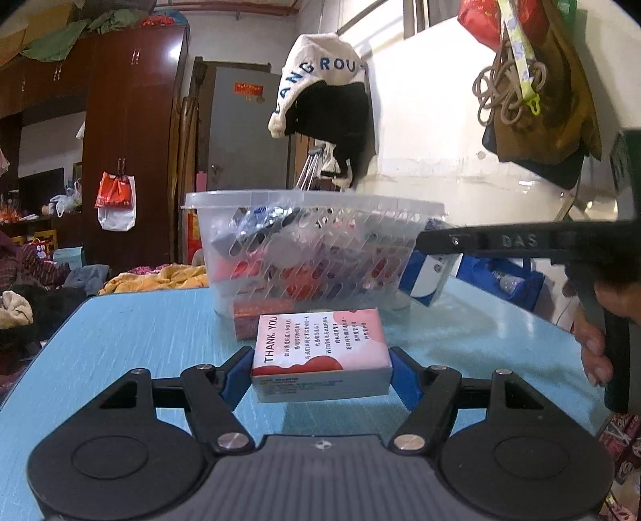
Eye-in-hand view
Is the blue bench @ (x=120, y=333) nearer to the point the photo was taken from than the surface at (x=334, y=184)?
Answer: yes
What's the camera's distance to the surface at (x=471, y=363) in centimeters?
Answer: 23.2
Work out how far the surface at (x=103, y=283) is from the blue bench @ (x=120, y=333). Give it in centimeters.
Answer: 115.5
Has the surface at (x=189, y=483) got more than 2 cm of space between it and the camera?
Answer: yes
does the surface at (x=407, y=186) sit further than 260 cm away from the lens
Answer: no
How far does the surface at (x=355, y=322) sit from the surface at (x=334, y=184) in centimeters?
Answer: 153.2
